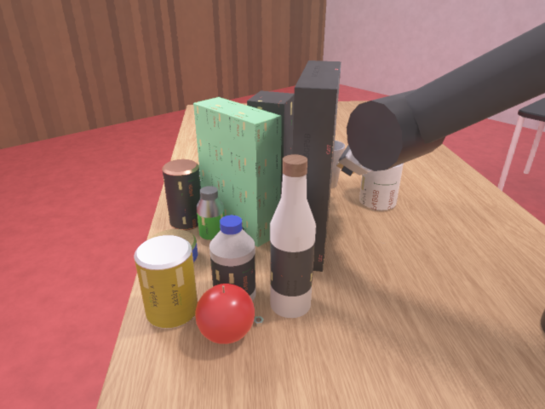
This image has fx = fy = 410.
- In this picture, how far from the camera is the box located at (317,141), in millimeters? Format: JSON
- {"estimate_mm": 569}
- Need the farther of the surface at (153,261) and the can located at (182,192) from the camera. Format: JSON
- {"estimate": "can located at (182,192)"}
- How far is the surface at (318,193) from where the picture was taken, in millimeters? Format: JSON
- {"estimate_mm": 608}
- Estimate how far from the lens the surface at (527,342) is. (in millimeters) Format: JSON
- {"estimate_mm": 549}
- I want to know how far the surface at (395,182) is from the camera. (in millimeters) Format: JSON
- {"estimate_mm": 820}
